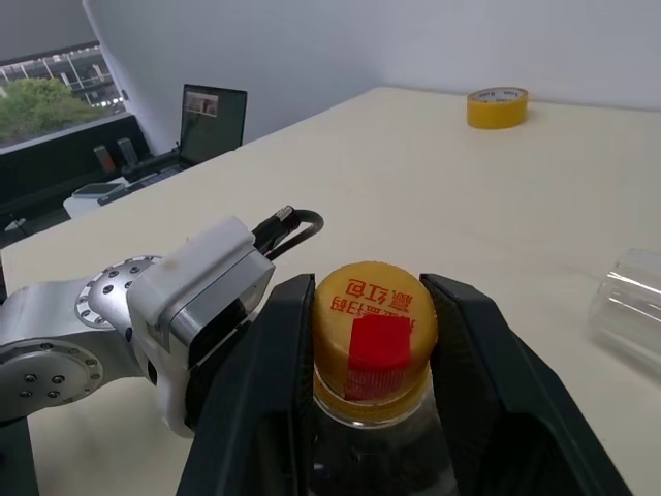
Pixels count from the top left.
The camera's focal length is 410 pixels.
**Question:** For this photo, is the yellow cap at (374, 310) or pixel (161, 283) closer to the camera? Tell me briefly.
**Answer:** The yellow cap at (374, 310), by the look of it.

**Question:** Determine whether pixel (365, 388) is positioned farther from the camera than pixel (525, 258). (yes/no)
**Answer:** No

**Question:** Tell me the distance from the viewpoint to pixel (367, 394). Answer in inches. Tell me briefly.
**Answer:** 3 inches, roughly.

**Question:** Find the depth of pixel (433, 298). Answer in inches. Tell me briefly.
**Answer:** Its depth is about 3 inches.

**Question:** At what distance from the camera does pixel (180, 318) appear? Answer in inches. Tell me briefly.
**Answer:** Maybe 6 inches.

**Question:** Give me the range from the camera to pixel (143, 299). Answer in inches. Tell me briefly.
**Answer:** 6 inches, roughly.

